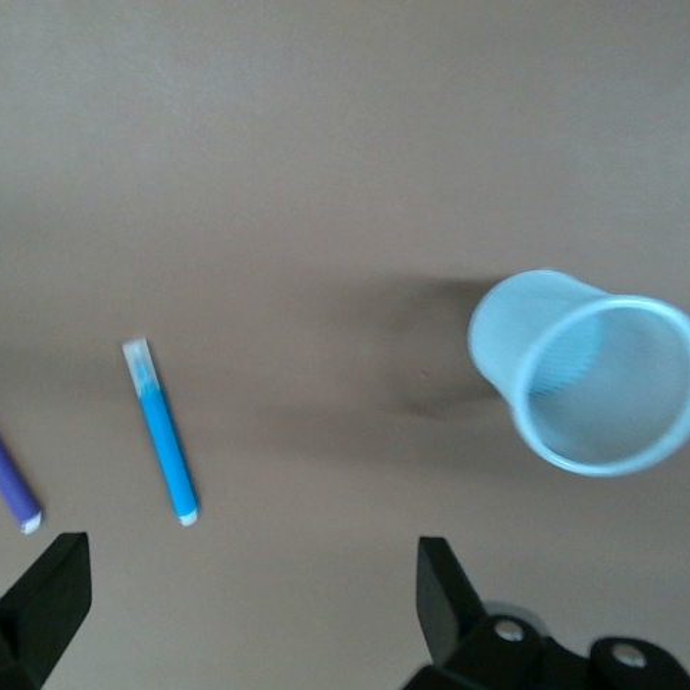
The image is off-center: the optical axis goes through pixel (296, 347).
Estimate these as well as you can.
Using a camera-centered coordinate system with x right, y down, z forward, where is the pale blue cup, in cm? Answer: (18.3, 1.8, 32.8)
